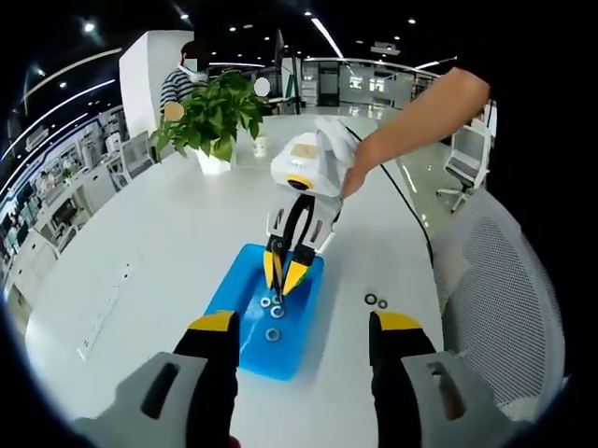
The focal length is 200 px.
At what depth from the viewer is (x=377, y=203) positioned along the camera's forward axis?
447 millimetres

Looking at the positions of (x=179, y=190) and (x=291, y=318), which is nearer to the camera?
(x=291, y=318)

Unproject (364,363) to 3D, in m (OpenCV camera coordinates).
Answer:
(0.077, 0.173, 0.191)

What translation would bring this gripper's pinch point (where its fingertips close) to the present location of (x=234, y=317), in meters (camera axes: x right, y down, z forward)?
(-0.042, -0.006, -0.018)

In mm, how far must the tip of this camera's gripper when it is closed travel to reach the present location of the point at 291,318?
149

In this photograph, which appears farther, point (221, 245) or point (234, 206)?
point (234, 206)

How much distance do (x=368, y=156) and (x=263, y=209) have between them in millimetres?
272

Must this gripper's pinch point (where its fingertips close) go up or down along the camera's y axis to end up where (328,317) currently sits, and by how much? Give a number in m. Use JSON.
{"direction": "down", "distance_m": 0.070}

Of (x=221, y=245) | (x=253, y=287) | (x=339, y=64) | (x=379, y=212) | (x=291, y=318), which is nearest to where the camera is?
(x=291, y=318)

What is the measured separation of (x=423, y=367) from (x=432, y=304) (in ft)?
0.84

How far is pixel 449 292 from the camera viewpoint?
0.25 meters

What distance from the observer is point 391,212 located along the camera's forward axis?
42.2 centimetres

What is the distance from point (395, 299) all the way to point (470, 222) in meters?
0.19

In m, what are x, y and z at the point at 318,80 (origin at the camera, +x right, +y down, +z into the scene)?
(0.470, -4.389, 4.857)

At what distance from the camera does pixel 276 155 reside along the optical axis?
716 mm

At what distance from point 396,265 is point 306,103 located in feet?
21.35

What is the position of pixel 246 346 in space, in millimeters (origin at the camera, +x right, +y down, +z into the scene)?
(-73, 159, 212)

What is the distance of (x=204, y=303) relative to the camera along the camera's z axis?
26.1cm

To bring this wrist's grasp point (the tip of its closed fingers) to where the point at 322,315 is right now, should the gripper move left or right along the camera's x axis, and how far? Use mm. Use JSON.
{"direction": "right", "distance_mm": 24}

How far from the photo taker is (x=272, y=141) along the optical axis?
866 mm

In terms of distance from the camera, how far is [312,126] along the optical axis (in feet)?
3.63

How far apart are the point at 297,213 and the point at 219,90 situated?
0.51 metres

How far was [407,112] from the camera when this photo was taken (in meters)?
0.21

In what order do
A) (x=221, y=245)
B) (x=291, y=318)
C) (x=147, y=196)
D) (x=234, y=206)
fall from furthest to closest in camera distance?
1. (x=147, y=196)
2. (x=234, y=206)
3. (x=221, y=245)
4. (x=291, y=318)

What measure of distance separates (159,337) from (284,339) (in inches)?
7.88

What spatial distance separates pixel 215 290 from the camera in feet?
0.92

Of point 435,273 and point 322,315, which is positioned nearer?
point 322,315
